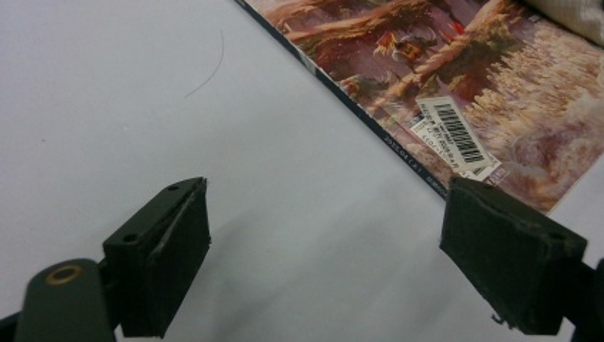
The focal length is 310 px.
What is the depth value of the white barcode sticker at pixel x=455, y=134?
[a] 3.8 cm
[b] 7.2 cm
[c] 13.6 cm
c
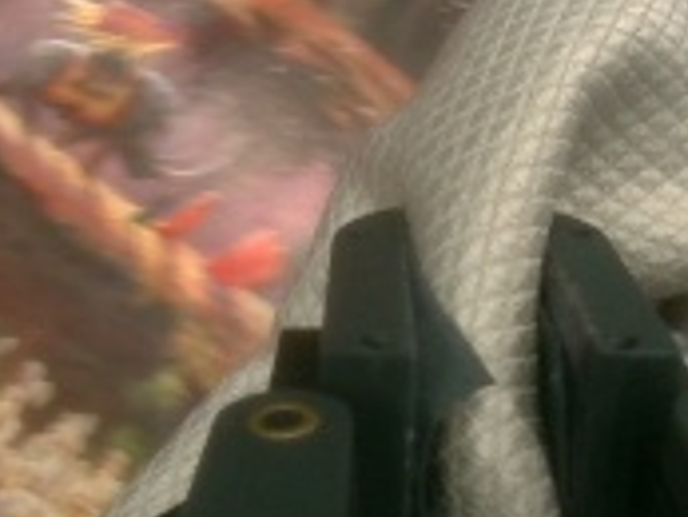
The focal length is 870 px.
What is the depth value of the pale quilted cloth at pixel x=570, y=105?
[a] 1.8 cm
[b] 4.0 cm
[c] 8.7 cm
c
